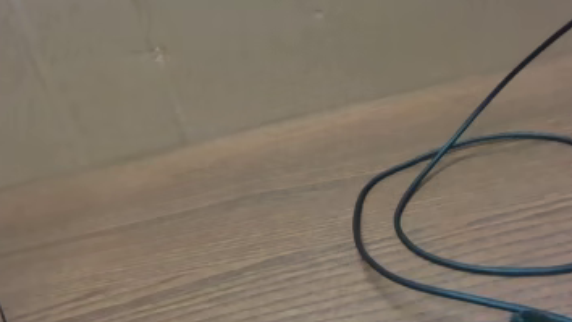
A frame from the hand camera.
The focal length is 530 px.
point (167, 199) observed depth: 21 in
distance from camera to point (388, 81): 24 in
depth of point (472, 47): 23 in
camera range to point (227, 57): 24 in
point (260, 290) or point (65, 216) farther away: Point (65, 216)
